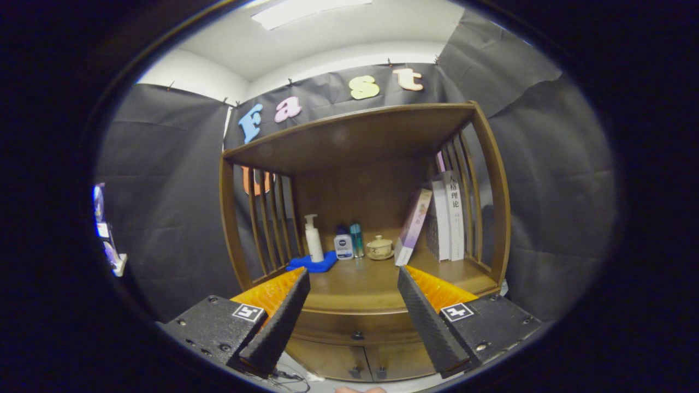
**Please tell me the depth of the blue cloth near 312,266 as seen from the camera. Round it.**
0.48 m

**In this picture, how far from the camera is the wooden countertop near 355,284? Round it.**
0.37 m

**Need to know how much deeper the cream lidded cup near 379,246 is than the brown wooden cabinet near 494,179. Round it.**
0.27 m

